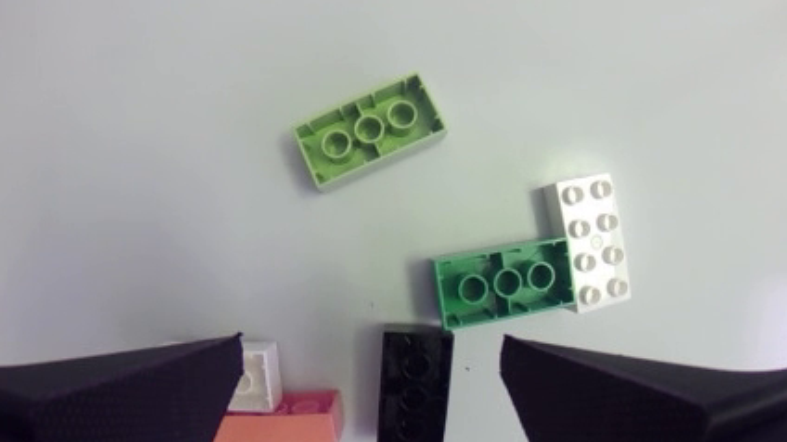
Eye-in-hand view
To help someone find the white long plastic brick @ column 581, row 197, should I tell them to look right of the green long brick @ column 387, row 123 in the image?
yes
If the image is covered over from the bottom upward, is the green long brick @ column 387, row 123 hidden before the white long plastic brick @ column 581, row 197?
no
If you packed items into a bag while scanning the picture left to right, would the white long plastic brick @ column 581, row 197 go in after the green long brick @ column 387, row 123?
yes
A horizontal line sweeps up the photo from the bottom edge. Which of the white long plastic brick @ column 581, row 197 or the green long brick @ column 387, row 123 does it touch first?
the white long plastic brick
